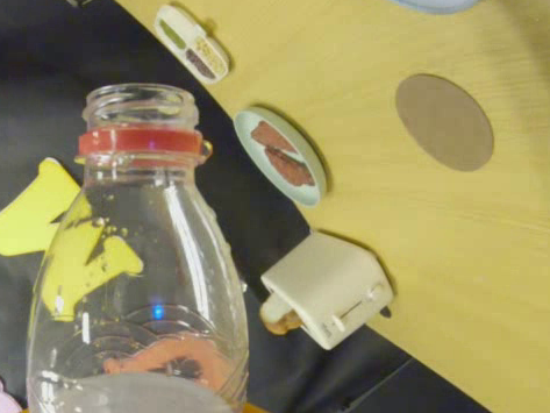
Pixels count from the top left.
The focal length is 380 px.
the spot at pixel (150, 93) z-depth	9.0 centimeters
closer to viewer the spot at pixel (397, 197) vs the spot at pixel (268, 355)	The spot at pixel (397, 197)
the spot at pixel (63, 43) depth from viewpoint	69.4 centimeters
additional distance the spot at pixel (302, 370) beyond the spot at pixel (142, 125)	84.8 centimeters
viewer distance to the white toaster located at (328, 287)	57.7 centimeters
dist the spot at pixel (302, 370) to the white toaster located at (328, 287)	49.8 centimeters
